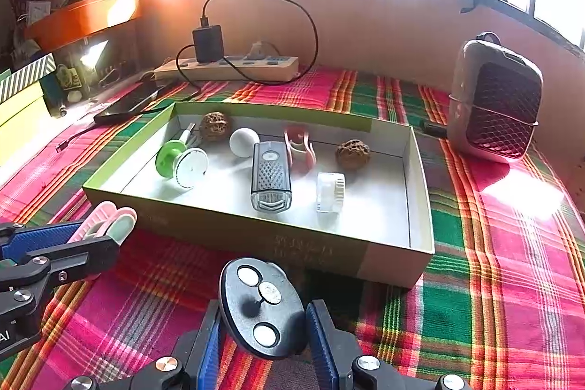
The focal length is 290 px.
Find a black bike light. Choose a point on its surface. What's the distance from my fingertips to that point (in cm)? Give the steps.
Where the fingertips would meet: pixel (265, 315), depth ~ 12.9 cm
Black bike light: pixel (270, 177), depth ~ 19.6 cm
Forward = object depth - fingertip depth = 19.6 - 12.9 = 6.7 cm
Right of the fingertips ~ 0.4 cm
Down from the fingertips ~ -7.7 cm
Distance = sqrt(forward**2 + right**2 + down**2) = sqrt(6.7**2 + 0.4**2 + (-7.7)**2) = 10.2 cm
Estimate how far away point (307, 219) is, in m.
0.200
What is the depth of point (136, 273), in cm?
17.9
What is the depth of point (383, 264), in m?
0.150
